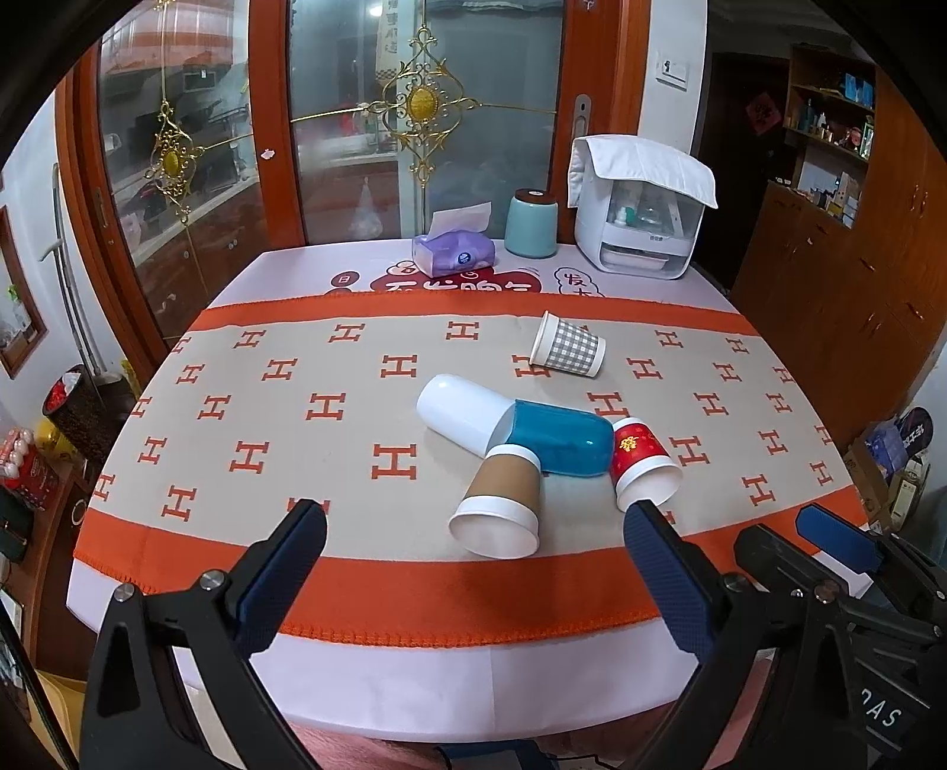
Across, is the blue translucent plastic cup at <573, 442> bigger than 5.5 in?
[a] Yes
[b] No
b
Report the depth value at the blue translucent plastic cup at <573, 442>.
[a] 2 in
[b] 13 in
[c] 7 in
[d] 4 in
b
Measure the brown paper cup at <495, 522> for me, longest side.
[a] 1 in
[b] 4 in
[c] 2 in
b
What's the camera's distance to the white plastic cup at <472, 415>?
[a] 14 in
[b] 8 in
a
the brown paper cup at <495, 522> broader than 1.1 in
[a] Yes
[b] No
a
